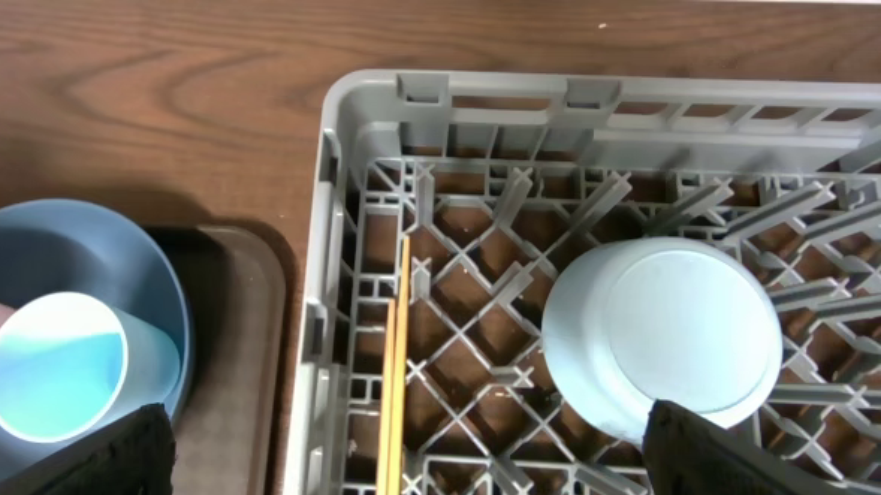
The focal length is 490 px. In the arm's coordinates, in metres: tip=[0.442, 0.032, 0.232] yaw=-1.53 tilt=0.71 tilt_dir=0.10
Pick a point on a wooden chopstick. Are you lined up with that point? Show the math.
Wooden chopstick: at (391, 322)
Spot straight below the gripper: (414, 416)
Gap right in the picture ≈ -0.015 m
Gap up in the picture ≈ 0.060 m
Picture right, in the arm's axes = (cos(yaw), sin(yaw)) = (cos(-1.53), sin(-1.53)) = (0.041, -0.999)
Picture up, in the arm's axes = (-sin(yaw), cos(yaw)) = (0.999, 0.041)
Move = gap right × picture right + gap up × picture up = -0.015 × (0.041, -0.999) + 0.060 × (0.999, 0.041) = (0.059, 0.017) m
Target = tip + move = (0.442, 0.032) + (0.059, 0.017) = (0.501, 0.049) m
Distance to move = √(0.059² + 0.017²) = 0.061 m
Lined up (within 0.02 m)? 0.061 ≥ 0.02, so no
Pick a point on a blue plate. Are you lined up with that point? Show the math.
Blue plate: at (45, 247)
Spot straight below the gripper: (414, 416)
Gap right in the picture ≈ -0.265 m
Gap up in the picture ≈ 0.113 m
Picture right, in the arm's axes = (cos(yaw), sin(yaw)) = (cos(-1.53), sin(-1.53)) = (0.041, -0.999)
Picture up, in the arm's axes = (-sin(yaw), cos(yaw)) = (0.999, 0.041)
Move = gap right × picture right + gap up × picture up = -0.265 × (0.041, -0.999) + 0.113 × (0.999, 0.041) = (0.102, 0.269) m
Target = tip + move = (0.442, 0.032) + (0.102, 0.269) = (0.544, 0.301) m
Distance to move = √(0.102² + 0.269²) = 0.288 m
Lined up (within 0.02 m)? 0.288 ≥ 0.02, so no
